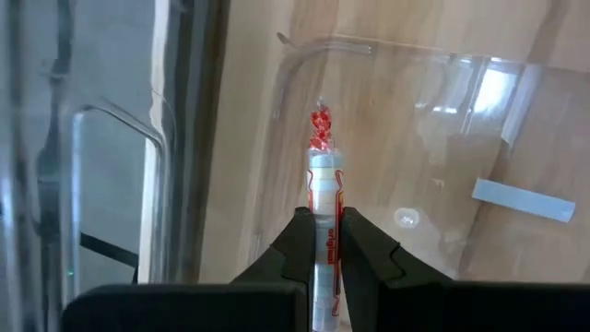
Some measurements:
The distance from the camera to the pinkish stick located at <324, 188> is 4 in.
In this image, the depth of the surface at <371, 156> is roughly 6 in.
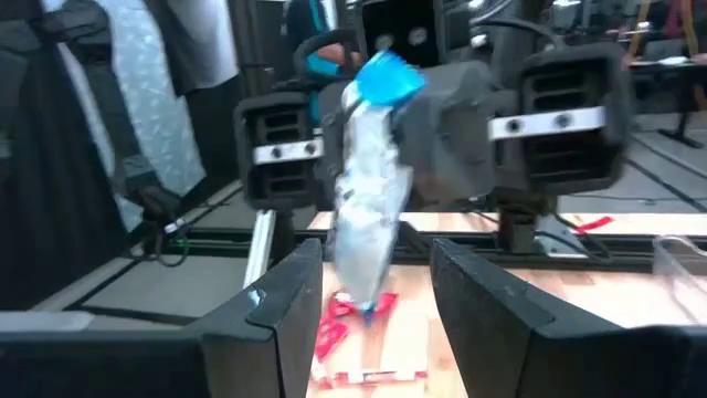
The distance from the camera to the bar located at <365, 189> is 4 in.
In this image, the depth of the surface at <586, 190> is roughly 6 in.
